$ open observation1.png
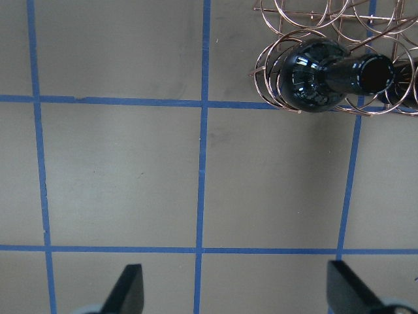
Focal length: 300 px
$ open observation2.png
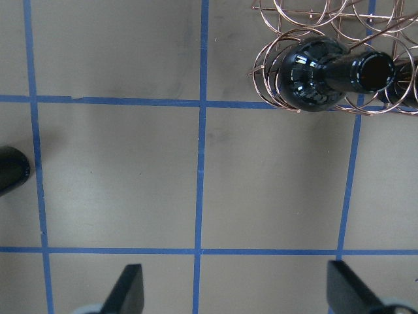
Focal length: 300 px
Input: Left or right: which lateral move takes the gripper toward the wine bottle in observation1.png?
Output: Right.
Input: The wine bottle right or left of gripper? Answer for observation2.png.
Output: Left.
